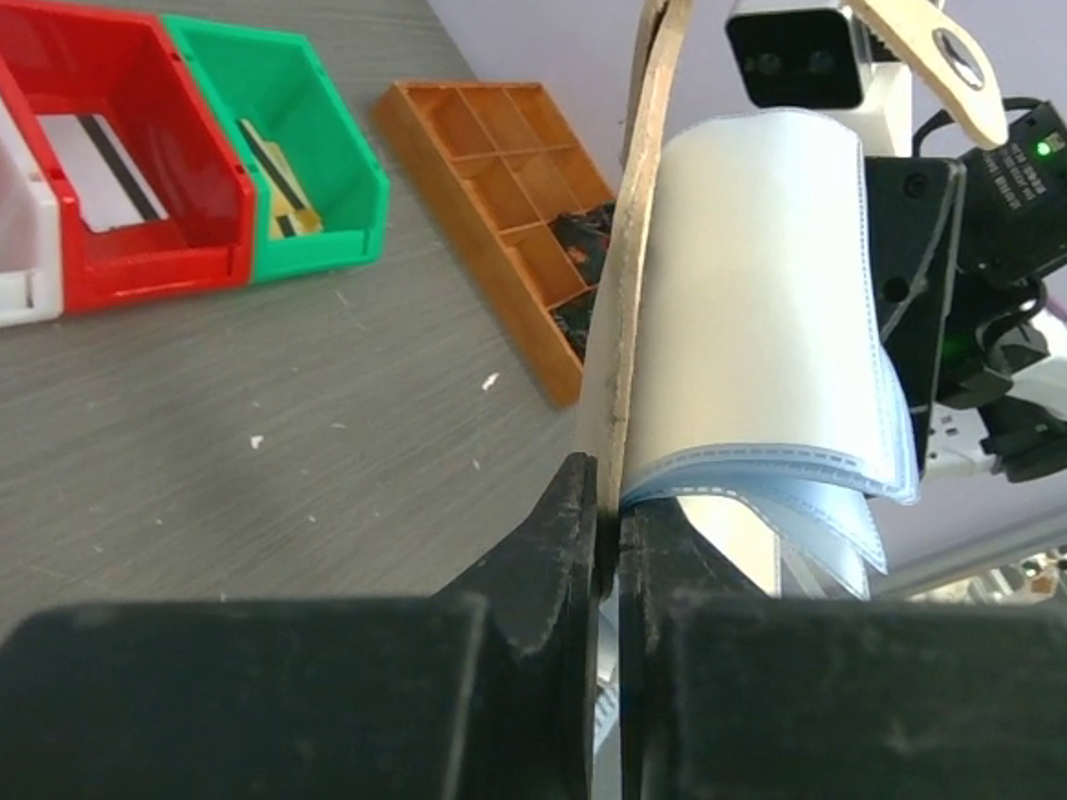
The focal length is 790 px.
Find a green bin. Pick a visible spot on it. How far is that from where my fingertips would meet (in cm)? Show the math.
Where the fingertips would meet: at (603, 460), depth ≈ 14.9 cm
Green bin: at (264, 81), depth ≈ 61.5 cm
Forward = object depth - fingertip depth = 61.5 - 14.9 = 46.6 cm
Right of the fingertips ≈ -27.3 cm
Down from the fingertips ≈ -24.0 cm
Distance = √(forward² + right² + down²) = √(46.6² + (-27.3)² + (-24.0)²) = 59.1 cm
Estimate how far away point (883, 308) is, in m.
0.230
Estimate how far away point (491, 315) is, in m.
0.756
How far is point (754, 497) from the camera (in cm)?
11.6
